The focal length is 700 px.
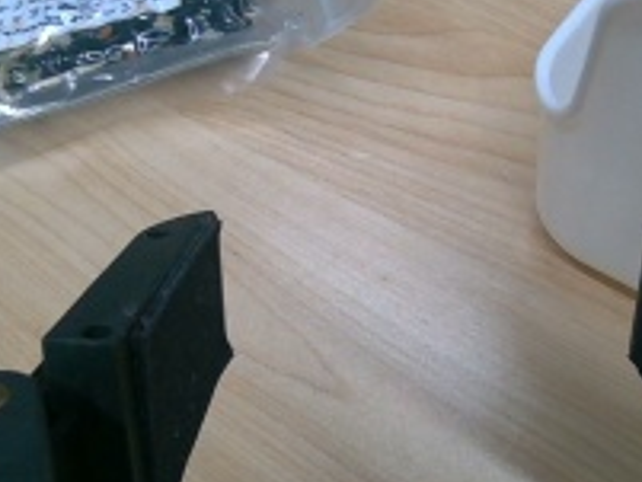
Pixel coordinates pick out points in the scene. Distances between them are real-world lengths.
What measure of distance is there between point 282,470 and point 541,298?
0.076m

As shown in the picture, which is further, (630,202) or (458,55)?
(458,55)

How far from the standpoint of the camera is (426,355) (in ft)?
0.548

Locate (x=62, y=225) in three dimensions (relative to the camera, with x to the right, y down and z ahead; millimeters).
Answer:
(-74, -5, 206)

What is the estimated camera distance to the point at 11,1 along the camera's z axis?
0.248 meters

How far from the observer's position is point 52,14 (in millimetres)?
241

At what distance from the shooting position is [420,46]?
23.4 centimetres

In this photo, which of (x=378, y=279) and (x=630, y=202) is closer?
(x=630, y=202)

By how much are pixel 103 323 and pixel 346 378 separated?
0.101m

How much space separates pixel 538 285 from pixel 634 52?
0.254 ft

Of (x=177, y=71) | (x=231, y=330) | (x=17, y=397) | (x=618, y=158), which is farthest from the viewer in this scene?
(x=177, y=71)

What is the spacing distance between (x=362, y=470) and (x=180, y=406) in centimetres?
8.1

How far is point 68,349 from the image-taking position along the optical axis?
0.229ft

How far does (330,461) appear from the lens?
6.11 inches

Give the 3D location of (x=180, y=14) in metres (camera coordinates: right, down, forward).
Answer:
(-0.047, -0.077, 0.238)

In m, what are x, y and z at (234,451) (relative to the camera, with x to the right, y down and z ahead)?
(-0.019, 0.048, 0.159)

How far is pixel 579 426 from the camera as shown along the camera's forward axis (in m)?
0.152

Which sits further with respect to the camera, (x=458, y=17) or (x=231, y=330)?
(x=458, y=17)

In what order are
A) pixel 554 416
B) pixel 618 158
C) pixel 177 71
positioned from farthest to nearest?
1. pixel 177 71
2. pixel 554 416
3. pixel 618 158

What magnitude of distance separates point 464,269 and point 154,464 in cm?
12.1

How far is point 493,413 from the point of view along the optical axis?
0.156 metres

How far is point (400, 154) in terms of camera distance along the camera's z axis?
0.678ft

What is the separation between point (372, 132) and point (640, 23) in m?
0.113
